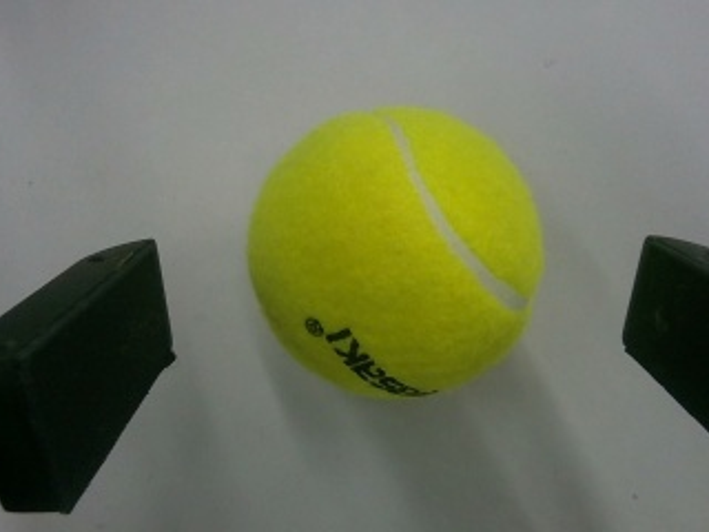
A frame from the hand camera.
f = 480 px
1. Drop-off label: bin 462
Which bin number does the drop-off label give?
Bin 462
2. To pick up the ball @ (x=397, y=249), how wide is it across? In cm, please.
5.9 cm
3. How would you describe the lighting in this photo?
The lighting is soft and somewhat dim, with faint shadows on the pale surface.
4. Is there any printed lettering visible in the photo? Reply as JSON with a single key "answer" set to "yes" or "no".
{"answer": "yes"}
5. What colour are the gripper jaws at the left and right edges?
Black or very dark
